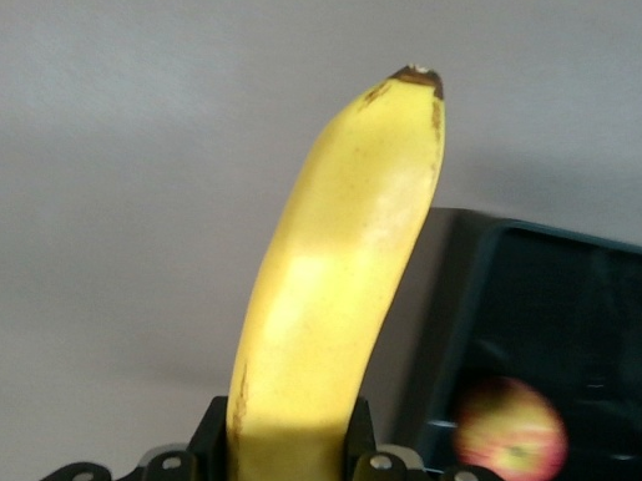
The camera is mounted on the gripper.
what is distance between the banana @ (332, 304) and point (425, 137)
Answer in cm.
4.8 cm

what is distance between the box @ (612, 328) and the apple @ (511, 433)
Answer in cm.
12.7 cm

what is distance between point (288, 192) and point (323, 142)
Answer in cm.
22.7 cm

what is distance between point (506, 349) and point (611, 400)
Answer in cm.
10.0 cm

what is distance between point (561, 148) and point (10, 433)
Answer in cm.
49.5 cm

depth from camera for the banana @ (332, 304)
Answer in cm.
12.4 cm

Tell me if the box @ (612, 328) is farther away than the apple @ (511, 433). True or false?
true

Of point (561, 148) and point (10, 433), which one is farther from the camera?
point (10, 433)

